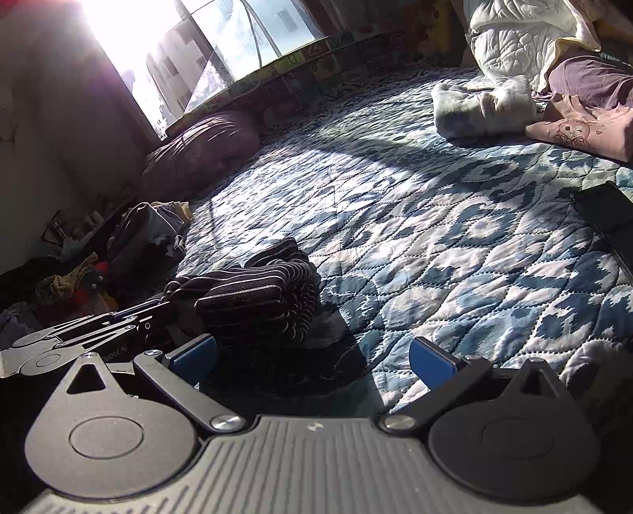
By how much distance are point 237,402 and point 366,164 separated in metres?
0.485

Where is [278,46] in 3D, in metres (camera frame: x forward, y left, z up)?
(1.460, 0.214, 1.380)

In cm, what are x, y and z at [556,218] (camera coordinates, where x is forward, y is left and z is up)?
(22.7, -25.5, 5.0)

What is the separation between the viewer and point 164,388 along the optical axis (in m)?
0.066

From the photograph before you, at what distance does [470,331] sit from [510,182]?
0.224 metres

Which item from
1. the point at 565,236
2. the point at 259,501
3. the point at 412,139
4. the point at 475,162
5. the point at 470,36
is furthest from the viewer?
the point at 470,36

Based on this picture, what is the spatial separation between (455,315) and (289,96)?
184.5 centimetres

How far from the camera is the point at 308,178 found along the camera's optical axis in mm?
654

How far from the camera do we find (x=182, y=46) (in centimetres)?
142.8

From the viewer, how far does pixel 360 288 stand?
0.310 meters

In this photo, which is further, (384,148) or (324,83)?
(324,83)

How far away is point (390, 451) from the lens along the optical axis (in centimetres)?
4.6

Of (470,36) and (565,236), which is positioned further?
(470,36)

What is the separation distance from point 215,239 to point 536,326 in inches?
24.88

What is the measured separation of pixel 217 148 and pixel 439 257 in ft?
4.334

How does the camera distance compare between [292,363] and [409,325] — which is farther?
[292,363]

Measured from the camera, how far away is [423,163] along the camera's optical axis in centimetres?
45.3

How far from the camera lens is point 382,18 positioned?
1.297 m

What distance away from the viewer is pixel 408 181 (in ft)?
1.404

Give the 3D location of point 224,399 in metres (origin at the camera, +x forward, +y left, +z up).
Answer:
(0.279, 0.092, -0.140)

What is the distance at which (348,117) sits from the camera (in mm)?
1070

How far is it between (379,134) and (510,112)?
0.366m

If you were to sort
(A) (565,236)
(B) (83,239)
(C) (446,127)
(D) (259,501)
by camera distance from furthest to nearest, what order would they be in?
(B) (83,239)
(C) (446,127)
(A) (565,236)
(D) (259,501)
